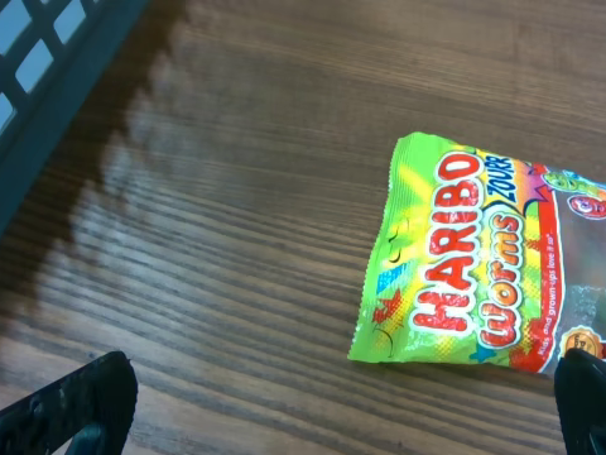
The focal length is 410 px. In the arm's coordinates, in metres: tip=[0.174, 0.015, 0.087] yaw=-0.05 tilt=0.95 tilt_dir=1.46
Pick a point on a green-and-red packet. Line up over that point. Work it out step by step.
Green-and-red packet: pixel (537, 260)
Where the gripper would land: (327, 408)
Gap right in the image ≈ 0.091 m
Gap up in the image ≈ 0.059 m
Image right, in the arm's axes = (cos(yaw), sin(yaw)) = (cos(-0.05), sin(-0.05)) = (0.999, -0.050)
Image up, in the arm's axes = (-sin(yaw), cos(yaw)) = (0.050, 0.999)
Move = gap right × image right + gap up × image up = 0.091 × (0.999, -0.050) + 0.059 × (0.050, 0.999) = (0.094, 0.054) m
Target = tip + move = (0.174, 0.015) + (0.094, 0.054) = (0.268, 0.069) m
Distance to move = √(0.094² + 0.054²) = 0.108 m
Lined up before the move (within 0.02 m)? 0.108 ≥ 0.02, so no
